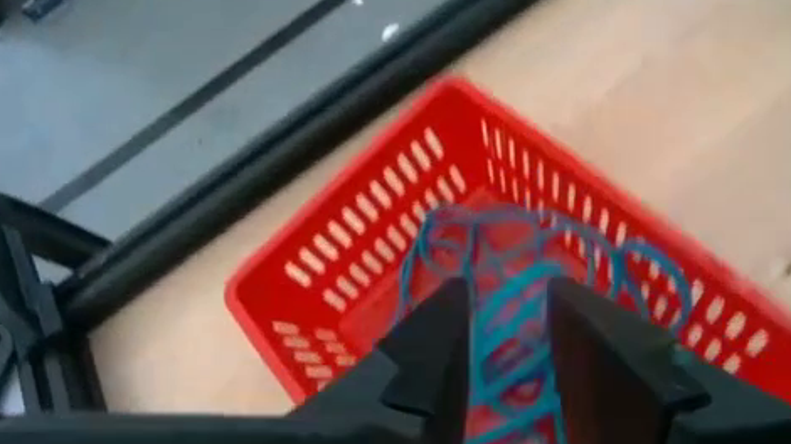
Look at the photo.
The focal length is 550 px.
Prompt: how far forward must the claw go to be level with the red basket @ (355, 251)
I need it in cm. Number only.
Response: 9.7

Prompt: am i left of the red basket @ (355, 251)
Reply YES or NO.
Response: NO

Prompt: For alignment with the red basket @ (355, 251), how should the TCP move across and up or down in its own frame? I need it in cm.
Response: 5.0 to the left; 3.0 down

